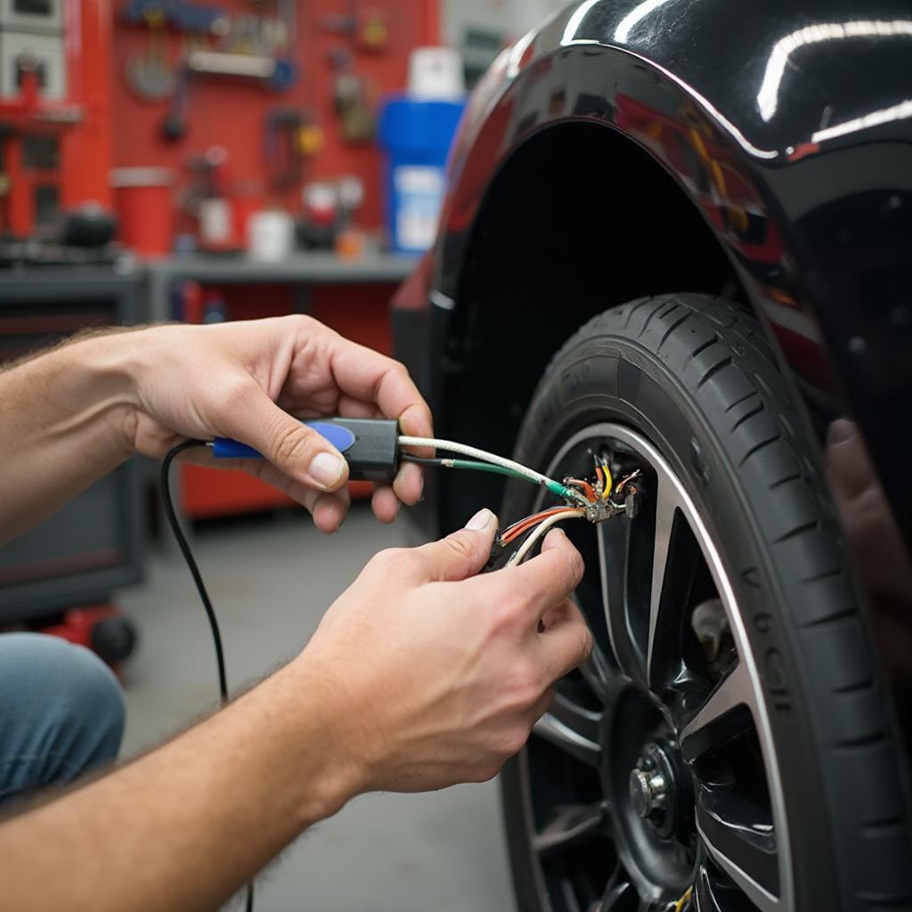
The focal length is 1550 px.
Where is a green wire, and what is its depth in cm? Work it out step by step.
Pixel: (493, 469)
Edge pixels: (404, 453), (575, 492)
Size in pixels = √((575 - 404)² + (492 - 453)²) = 175 px
Actual size ≈ 11.6 cm
Distance from the camera = focal length · actual size / size in pixels = 1550 · 11.6 / 175 = 102.7 cm
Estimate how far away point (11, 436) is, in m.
1.139
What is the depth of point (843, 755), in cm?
79.8
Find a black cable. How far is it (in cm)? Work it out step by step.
Pixel: (191, 559)
Edge pixels: (168, 450), (227, 701)
Size in pixels = √((227 - 168)² + (701 - 450)²) = 258 px
Actual size ≈ 18.6 cm
Distance from the camera = focal length · actual size / size in pixels = 1550 · 18.6 / 258 = 111.7 cm
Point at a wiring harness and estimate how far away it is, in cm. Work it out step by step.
Pixel: (568, 490)
Edge pixels: (403, 459), (636, 514)
Size in pixels = √((636 - 403)² + (514 - 459)²) = 239 px
Actual size ≈ 15.1 cm
Distance from the camera = focal length · actual size / size in pixels = 1550 · 15.1 / 239 = 97.9 cm
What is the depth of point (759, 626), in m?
0.832
